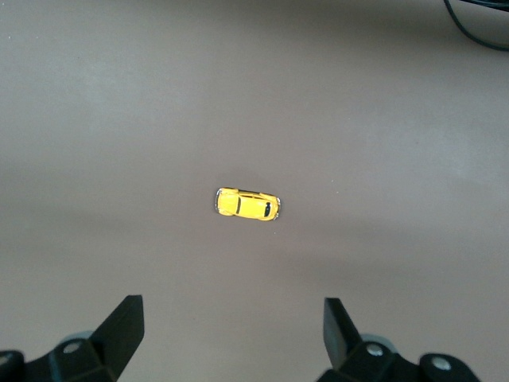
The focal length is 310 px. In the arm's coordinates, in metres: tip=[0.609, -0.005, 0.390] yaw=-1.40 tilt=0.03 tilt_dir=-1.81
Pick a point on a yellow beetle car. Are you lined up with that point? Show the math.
Yellow beetle car: at (234, 202)
Going straight down, the gripper lands at: (243, 201)
Gap right in the image: about -0.016 m
Gap up in the image: about -0.002 m
Image right, in the arm's axes = (cos(yaw), sin(yaw)) = (cos(-1.40), sin(-1.40)) = (0.170, -0.985)
Image up, in the arm's axes = (-sin(yaw), cos(yaw)) = (0.985, 0.170)
Move = gap right * image right + gap up * image up = -0.016 * (0.170, -0.985) + (-0.002) * (0.985, 0.170) = (-0.005, 0.015) m
Target = tip + move = (0.609, -0.005) + (-0.005, 0.015) = (0.604, 0.010) m
Length of the move = sqrt((-0.005)^2 + 0.015^2) = 0.016 m
Lined up (within 0.02 m)? 0.016 < 0.02, so yes
